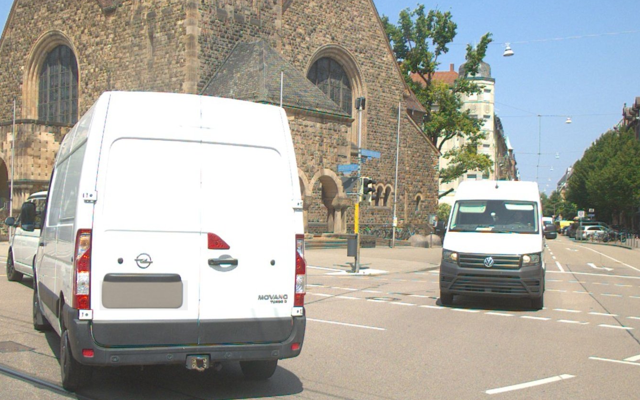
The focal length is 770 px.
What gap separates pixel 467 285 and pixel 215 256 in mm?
9680

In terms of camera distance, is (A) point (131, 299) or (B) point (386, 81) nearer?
(A) point (131, 299)

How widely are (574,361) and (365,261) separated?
21.1m

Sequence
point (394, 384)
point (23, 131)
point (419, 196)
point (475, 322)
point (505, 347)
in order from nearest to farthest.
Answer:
point (394, 384), point (505, 347), point (475, 322), point (23, 131), point (419, 196)

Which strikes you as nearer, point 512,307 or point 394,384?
point 394,384

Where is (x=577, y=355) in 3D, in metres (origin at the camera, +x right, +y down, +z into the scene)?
(3.09, 1.78, 9.36)

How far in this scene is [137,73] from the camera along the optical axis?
144 ft

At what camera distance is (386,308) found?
1422 cm

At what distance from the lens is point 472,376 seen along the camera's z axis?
25.8 feet

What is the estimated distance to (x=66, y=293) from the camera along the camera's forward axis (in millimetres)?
6630

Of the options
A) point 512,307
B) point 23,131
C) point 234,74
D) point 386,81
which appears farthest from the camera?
point 386,81

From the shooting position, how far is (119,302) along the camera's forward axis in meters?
5.91

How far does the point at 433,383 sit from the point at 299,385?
5.17 feet

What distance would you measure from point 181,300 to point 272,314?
2.53 feet

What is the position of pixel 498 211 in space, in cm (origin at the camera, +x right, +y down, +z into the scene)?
(396, 25, 1730)

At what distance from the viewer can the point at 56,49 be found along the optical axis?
5058cm

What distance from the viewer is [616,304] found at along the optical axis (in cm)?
1606

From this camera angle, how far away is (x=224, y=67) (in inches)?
1669

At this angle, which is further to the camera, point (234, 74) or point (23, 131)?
point (23, 131)

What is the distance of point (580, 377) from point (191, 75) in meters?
35.3

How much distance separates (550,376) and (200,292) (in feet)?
13.1

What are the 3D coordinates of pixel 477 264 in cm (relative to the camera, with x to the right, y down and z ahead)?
(307, 120, 1517)

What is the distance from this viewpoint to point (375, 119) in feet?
186
